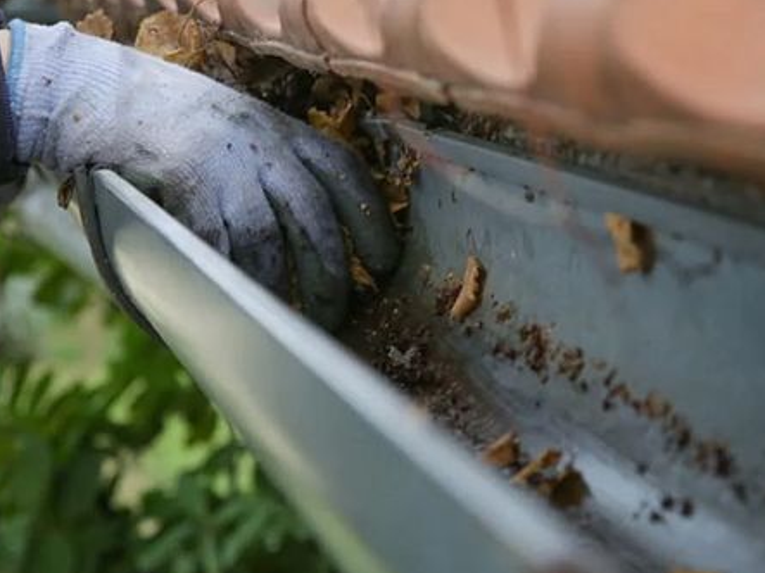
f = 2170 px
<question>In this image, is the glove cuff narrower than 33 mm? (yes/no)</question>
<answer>No.</answer>
